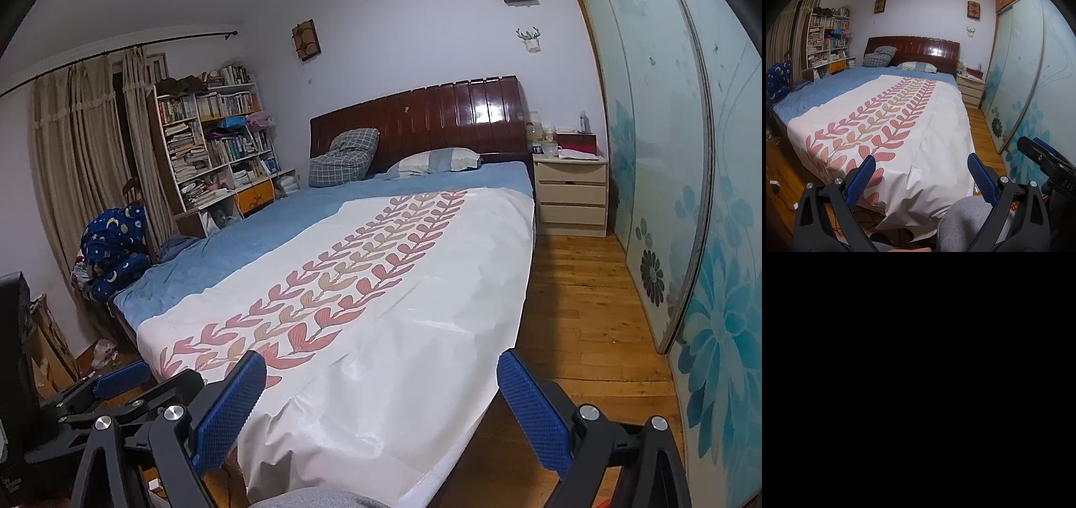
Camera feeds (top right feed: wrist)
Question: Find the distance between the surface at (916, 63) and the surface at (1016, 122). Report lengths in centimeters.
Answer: 165.0 centimeters

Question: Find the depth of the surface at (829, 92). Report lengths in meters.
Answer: 0.745 meters

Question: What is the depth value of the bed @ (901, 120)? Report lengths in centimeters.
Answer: 51.5 centimeters

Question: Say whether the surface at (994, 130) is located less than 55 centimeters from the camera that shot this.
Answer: no

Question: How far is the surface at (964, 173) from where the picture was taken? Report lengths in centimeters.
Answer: 30.4 centimeters

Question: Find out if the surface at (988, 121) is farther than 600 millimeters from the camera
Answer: yes

